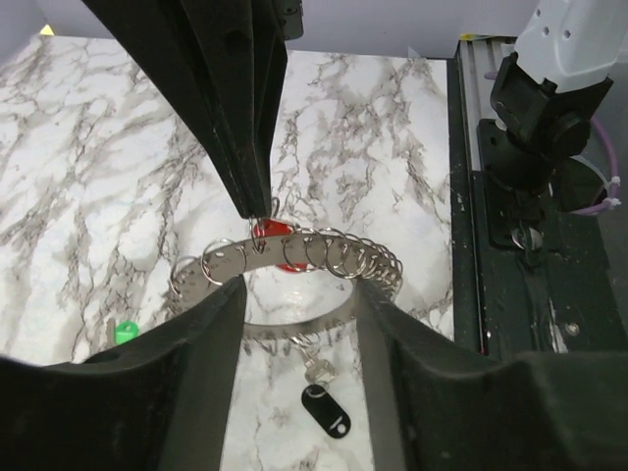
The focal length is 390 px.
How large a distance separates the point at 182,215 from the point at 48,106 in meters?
0.32

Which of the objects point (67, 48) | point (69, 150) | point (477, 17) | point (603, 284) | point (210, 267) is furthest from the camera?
point (67, 48)

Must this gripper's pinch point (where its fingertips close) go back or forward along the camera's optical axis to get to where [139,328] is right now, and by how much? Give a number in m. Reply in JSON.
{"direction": "forward", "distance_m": 0.211}

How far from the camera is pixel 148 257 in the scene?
405 mm

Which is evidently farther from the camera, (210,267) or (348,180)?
(348,180)

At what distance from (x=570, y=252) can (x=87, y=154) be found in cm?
58.2

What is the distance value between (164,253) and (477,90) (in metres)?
0.47

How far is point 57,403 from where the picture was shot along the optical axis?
4.7 cm

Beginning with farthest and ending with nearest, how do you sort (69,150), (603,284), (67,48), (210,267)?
(67,48)
(69,150)
(603,284)
(210,267)

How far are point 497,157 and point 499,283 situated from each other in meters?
0.14

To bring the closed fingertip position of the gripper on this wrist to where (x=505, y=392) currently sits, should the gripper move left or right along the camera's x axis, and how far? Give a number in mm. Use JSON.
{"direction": "right", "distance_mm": 26}

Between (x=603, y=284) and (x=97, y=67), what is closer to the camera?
(x=603, y=284)

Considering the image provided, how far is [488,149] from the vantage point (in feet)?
1.54

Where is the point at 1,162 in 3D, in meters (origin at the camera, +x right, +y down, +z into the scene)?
(-0.410, -0.101, 0.494)

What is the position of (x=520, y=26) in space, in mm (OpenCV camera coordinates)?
(317, -333, 591)

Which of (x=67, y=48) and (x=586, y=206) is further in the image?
(x=67, y=48)

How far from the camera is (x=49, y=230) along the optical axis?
0.43 m

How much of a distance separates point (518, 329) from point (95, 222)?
0.46 meters

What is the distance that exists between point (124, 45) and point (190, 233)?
12.63 inches

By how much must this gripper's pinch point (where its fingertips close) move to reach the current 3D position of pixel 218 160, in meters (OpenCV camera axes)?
(-0.033, -0.050, 0.003)

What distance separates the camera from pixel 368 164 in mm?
472

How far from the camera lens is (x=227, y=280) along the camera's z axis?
181mm

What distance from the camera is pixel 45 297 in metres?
0.38

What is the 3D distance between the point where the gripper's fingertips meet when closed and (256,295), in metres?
0.24

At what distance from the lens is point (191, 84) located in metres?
0.13

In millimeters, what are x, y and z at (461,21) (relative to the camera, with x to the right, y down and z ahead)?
(228, -344, 598)

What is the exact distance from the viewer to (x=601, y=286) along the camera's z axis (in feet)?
1.21
